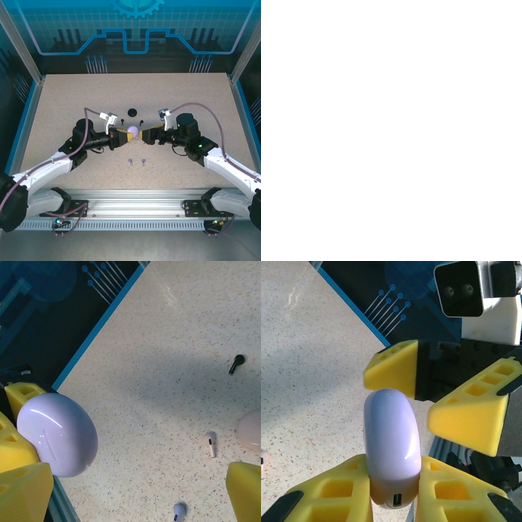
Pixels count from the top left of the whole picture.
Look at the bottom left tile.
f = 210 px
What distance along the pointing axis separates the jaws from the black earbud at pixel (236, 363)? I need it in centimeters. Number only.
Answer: 23.5
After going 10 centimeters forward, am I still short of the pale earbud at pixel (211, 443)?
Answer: yes
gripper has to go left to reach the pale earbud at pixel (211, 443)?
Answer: no
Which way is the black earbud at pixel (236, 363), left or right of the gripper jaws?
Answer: right
